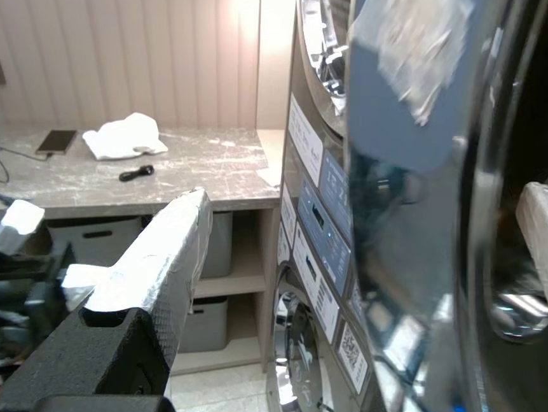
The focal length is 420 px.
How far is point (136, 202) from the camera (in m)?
1.103
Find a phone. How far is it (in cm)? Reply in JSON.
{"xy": [54, 142], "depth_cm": 129.4}
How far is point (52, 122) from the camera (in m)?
1.366
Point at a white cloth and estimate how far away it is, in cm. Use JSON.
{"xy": [124, 137], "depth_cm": 126.5}
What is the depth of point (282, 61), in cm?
144.8
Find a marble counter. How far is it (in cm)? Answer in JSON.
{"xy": [189, 174], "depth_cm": 126.0}
